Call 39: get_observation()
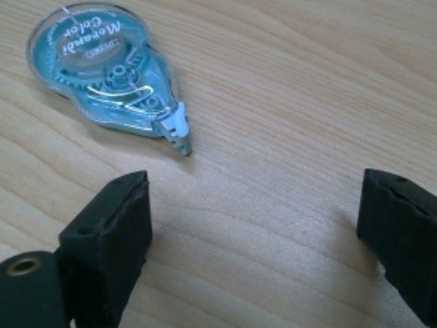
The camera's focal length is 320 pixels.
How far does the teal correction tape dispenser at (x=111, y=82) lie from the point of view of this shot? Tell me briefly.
It's 13.0 centimetres away.
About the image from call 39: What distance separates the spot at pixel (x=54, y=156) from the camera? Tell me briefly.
Estimated at 12.3 centimetres.
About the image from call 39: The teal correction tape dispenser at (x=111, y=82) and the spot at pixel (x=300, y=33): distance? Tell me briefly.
roughly 9.3 centimetres
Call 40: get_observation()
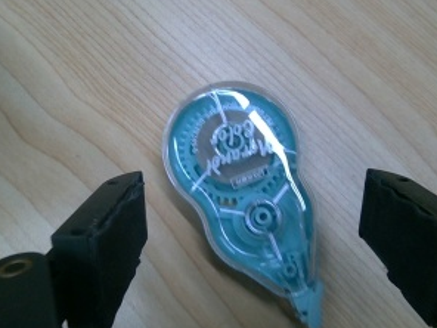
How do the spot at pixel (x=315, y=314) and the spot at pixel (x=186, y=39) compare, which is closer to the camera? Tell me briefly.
Closer: the spot at pixel (x=315, y=314)
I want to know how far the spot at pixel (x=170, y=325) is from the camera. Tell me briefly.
The depth is 11.5 centimetres.
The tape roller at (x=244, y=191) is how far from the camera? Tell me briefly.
11.6 centimetres or so.
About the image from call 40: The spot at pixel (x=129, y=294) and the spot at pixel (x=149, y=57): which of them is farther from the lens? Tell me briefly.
It would be the spot at pixel (x=149, y=57).
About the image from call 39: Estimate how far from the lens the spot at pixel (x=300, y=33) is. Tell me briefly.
The depth is 15.7 centimetres.
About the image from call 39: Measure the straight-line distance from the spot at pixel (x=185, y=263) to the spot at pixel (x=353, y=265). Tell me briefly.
5.3 centimetres or so.
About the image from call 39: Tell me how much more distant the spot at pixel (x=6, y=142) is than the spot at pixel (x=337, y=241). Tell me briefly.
My estimate is 2.3 centimetres.
